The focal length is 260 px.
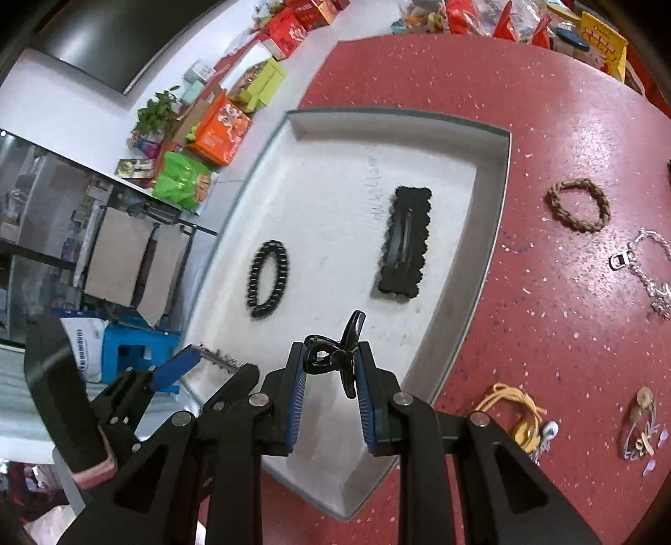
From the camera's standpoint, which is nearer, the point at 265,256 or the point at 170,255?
the point at 265,256

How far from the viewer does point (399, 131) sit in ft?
0.603

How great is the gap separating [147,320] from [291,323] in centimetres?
97.0

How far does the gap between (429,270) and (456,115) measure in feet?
0.492

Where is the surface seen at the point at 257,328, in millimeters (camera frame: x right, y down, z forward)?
(-60, 36, 210)

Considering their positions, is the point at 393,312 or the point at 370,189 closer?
the point at 393,312

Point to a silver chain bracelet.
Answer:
[648, 273]

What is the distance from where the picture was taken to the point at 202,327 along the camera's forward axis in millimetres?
228

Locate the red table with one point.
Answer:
[545,105]

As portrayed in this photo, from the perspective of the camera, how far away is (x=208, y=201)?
125.8 cm

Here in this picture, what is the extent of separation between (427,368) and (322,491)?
112 mm

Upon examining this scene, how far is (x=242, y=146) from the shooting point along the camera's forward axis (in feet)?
4.067

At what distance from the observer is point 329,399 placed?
6.74 inches

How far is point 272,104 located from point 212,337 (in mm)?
1516

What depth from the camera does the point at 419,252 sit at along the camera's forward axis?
157 mm

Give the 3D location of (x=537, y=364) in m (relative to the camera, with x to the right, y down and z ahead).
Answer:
(0.131, 0.049, 0.117)

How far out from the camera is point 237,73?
1173mm

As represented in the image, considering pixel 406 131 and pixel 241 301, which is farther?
pixel 241 301

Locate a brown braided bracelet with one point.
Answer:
[578, 204]

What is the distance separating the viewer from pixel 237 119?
1.152 metres
